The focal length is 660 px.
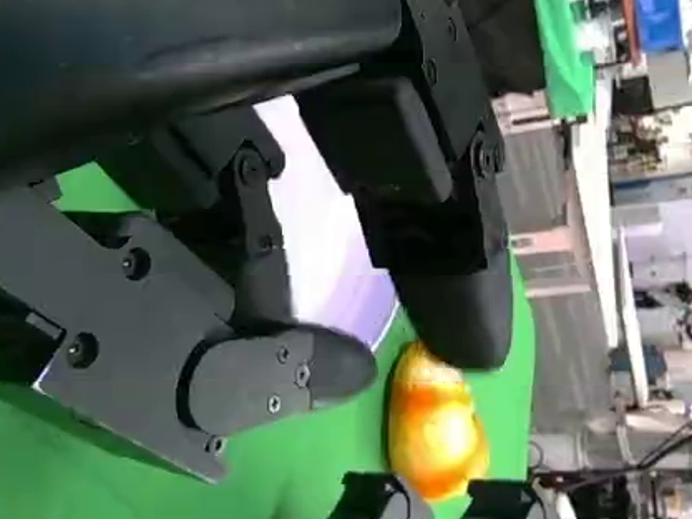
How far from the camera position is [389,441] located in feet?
1.282

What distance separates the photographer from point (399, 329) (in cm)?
42.2

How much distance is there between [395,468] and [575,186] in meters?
0.960

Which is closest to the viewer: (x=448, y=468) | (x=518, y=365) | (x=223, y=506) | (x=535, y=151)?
(x=223, y=506)

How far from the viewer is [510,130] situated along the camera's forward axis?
1104 millimetres

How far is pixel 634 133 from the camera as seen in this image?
4.772 m

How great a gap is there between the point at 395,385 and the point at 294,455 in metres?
0.110

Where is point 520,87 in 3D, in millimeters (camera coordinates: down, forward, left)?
(-287, 1050, -289)

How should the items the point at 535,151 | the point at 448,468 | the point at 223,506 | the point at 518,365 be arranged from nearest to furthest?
the point at 223,506, the point at 448,468, the point at 518,365, the point at 535,151

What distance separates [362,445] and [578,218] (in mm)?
1019

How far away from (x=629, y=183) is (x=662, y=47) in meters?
4.214

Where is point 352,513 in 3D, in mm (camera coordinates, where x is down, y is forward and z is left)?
(108, 283, -3)

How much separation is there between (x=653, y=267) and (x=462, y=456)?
4.933 m

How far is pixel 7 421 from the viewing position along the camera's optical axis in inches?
7.18

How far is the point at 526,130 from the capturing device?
1.095m

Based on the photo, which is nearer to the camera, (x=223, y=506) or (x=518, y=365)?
(x=223, y=506)

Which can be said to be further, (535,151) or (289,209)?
(535,151)

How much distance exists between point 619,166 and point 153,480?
5193mm

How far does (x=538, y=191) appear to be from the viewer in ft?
4.315

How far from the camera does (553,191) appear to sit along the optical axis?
129.4 centimetres

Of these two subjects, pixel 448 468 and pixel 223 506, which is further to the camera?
pixel 448 468

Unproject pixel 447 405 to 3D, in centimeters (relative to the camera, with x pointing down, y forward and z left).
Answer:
(8.6, 38.7, -6.0)

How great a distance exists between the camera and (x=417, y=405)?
383 mm
